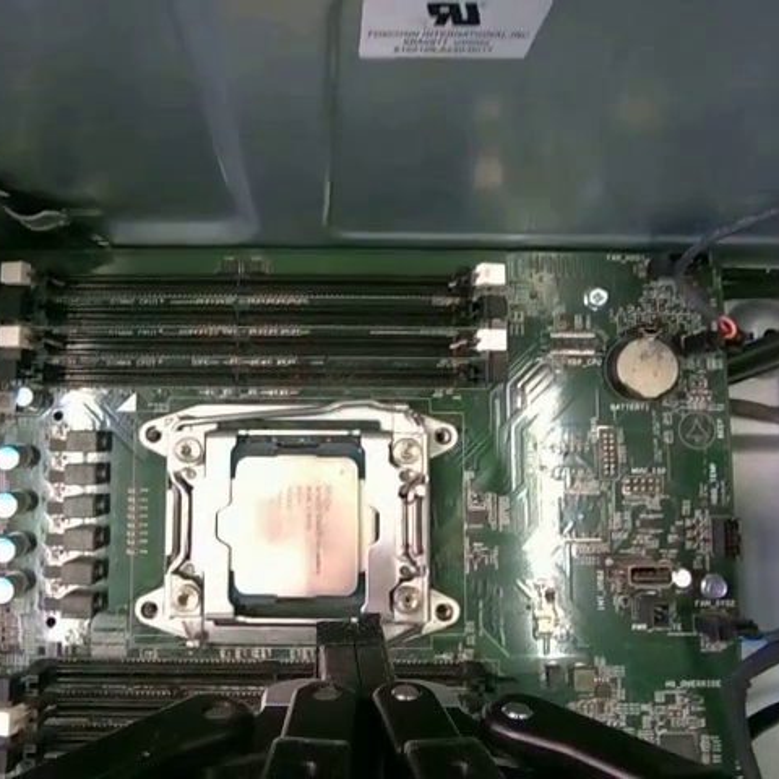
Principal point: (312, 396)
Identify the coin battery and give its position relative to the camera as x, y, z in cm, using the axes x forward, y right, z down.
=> (20.7, 10.6, -1.0)
